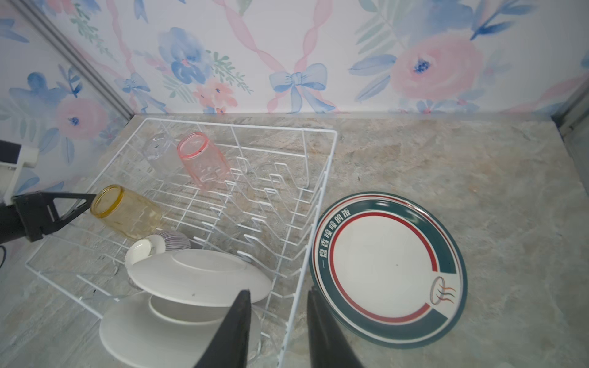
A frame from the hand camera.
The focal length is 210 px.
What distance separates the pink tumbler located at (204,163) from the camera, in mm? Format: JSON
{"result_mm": 396}
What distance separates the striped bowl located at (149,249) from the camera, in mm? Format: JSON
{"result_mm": 332}
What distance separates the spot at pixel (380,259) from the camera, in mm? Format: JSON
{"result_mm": 296}
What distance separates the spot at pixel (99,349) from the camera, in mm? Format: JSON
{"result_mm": 352}
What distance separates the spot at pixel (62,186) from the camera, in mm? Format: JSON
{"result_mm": 656}
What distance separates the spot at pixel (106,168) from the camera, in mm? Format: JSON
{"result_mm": 584}
